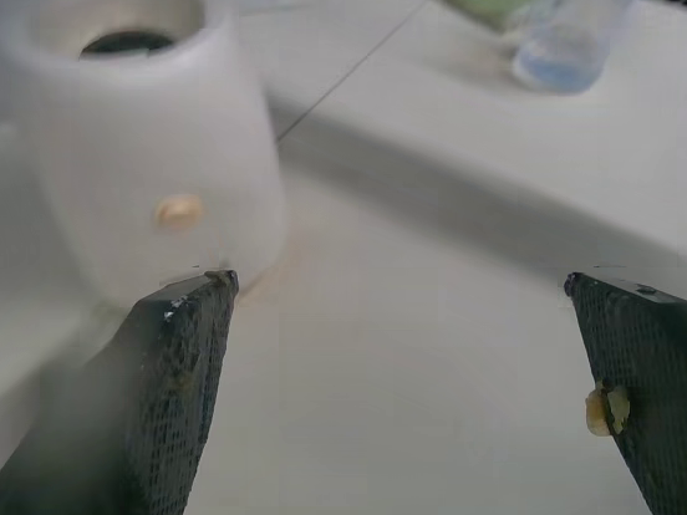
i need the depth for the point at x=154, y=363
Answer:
That's 6.2 centimeters.
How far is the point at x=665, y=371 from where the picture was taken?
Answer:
That's 6.9 centimeters.
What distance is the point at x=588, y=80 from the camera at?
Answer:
About 47.2 centimeters from the camera.
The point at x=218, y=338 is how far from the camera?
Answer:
About 8.9 centimeters from the camera.
